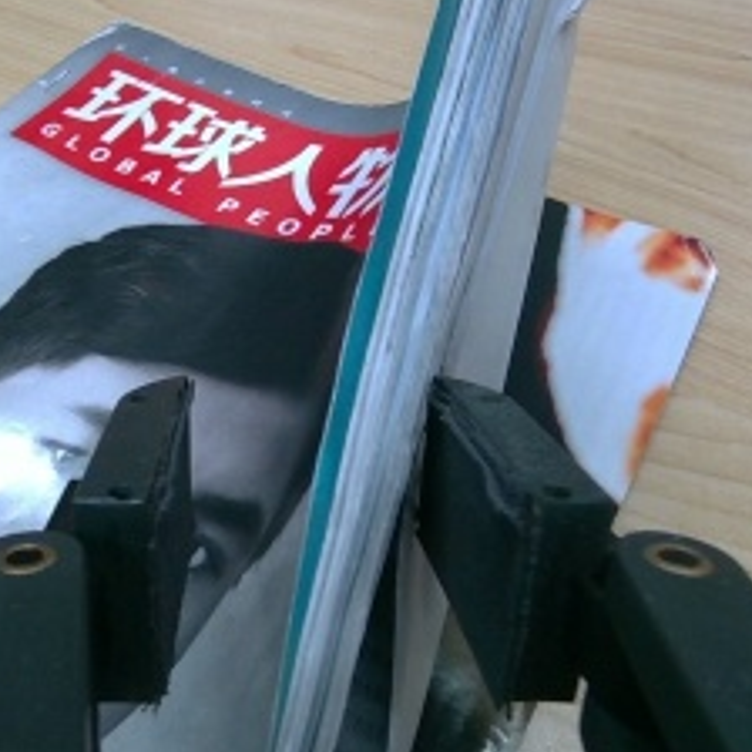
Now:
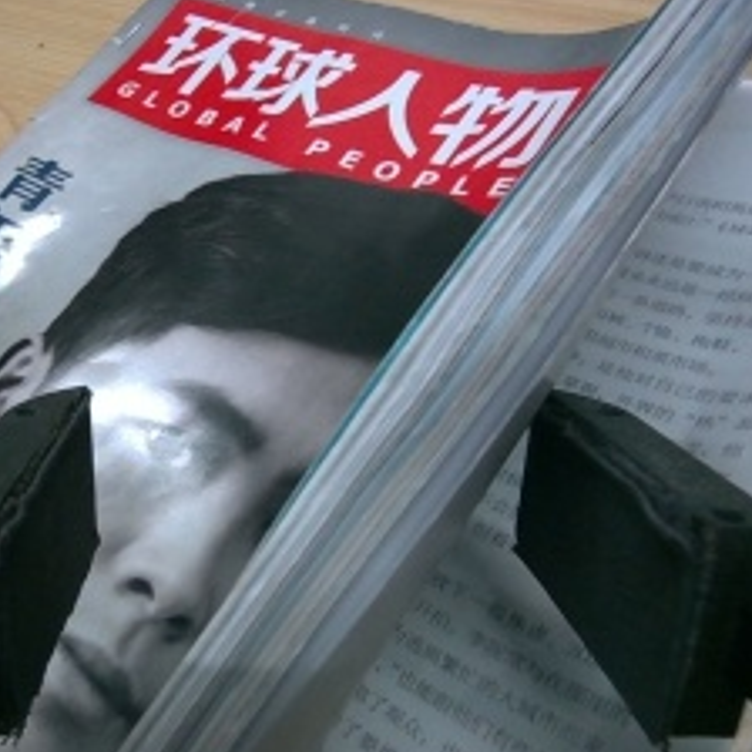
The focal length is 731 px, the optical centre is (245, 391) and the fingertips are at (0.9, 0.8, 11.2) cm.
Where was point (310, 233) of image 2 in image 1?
[217, 281]
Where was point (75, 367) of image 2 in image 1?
out of view
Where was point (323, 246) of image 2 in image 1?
[228, 293]
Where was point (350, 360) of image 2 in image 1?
[246, 393]
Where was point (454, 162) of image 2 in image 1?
[346, 214]
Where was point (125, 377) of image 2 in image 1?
[34, 400]
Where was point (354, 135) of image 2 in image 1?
[261, 197]
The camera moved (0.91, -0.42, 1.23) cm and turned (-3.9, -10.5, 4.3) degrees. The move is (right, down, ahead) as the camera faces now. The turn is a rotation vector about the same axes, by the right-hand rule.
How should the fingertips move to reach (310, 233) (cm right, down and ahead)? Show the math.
Same point in image 1: (217, 281)
Lens distortion: small
Without the rotation = (217, 281) rotated by (3.9, 10.5, -4.3) degrees = (342, 226)
Shift in x = 342 - 310 = 32 px
Pixels from centre = 342 - 245 = 97 px
Depth = (focal length * move right - pixels from centre * move ahead) / shift = (731 * 0.91 - 97 * 1.23) / 32 = (665.21 - 119.31) / 32 = 545.9 / 32 = 17.1 cm
Right of the camera = (x - centre x) * depth / focal length = (310 - 245) * 17.1 / 731 = 1.5 cm
Down from the camera = (y - centre y) * depth / focal length = (233 - 391) * 17.1 / 731 = -3.7 cm
From the fingertips = (right, down, depth) - fingertips = (1.5, -3.7, 17.1) - (0.9, 0.8, 11.2) = (0.6, -4.5, 5.9) cm
If I closed now, would that point be between the fingertips? no
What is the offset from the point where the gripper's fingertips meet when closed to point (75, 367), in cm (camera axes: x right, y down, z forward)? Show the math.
Same point in image 1: out of view, so can't triangulate
Depth: about 16.3 cm
Right of the camera = (x - centre x) * depth / focal length = (75 - 245) * 16.3 / 731 = -3.8 cm
Down from the camera = (y - centre y) * depth / focal length = (367 - 391) * 16.3 / 731 = -0.5 cm
From the fingertips = (right, down, depth) - fingertips = (-3.8, -0.5, 16.3) - (0.9, 0.8, 11.2) = (-4.7, -1.3, 5.1) cm
If I closed now, would that point be between the fingertips? no
